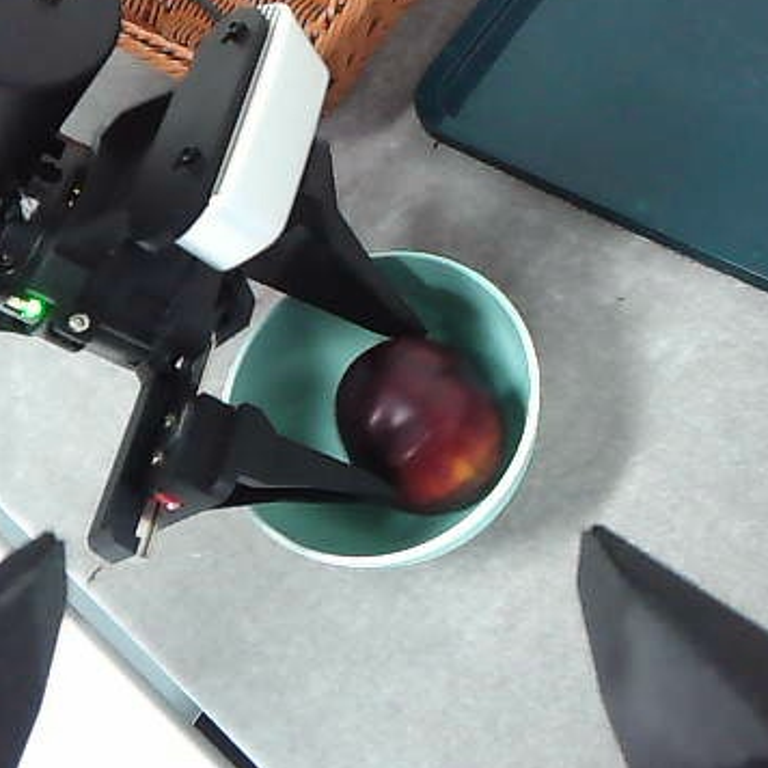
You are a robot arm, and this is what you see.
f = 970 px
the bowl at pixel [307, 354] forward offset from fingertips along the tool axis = 0.256 metres
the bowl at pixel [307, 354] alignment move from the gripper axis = 0.006 metres to the left; 0.080 metres down
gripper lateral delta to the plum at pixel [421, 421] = 0.033 metres to the right
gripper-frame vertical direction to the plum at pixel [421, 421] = down
